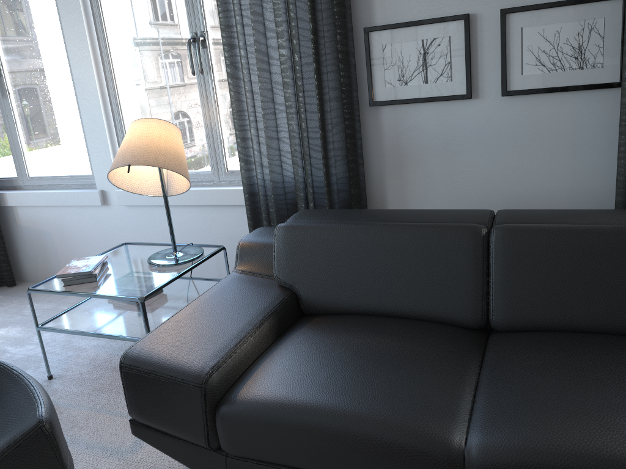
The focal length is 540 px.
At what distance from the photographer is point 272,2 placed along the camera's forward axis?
90.3 inches

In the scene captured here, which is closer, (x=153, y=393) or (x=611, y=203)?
(x=153, y=393)

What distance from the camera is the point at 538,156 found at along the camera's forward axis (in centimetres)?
216

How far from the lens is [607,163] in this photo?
2.07 meters

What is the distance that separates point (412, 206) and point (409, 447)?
1.35 meters

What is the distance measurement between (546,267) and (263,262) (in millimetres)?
971

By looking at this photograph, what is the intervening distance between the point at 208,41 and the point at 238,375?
1.71 m

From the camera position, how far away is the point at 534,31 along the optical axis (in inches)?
79.8

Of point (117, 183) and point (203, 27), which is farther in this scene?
point (203, 27)

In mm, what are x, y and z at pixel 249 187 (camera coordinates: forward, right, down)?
(2571, -303, -122)

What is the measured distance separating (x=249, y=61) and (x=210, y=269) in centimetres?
115

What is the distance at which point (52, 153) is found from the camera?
3226 millimetres

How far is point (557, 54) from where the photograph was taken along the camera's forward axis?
2.02 meters

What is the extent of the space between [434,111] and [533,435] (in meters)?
1.44

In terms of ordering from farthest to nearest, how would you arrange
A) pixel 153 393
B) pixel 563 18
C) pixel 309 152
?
pixel 309 152
pixel 563 18
pixel 153 393

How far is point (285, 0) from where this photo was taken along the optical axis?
2284 mm

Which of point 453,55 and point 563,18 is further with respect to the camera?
point 453,55

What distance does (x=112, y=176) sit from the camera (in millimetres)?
2172

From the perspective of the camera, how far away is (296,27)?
7.37 feet

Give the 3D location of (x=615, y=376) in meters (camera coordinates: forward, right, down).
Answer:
(1.28, 0.72, 0.39)

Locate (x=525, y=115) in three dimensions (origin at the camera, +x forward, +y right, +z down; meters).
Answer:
(2.13, 0.84, -0.38)

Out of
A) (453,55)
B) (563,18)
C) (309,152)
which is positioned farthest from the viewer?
(309,152)

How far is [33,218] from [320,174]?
6.61ft
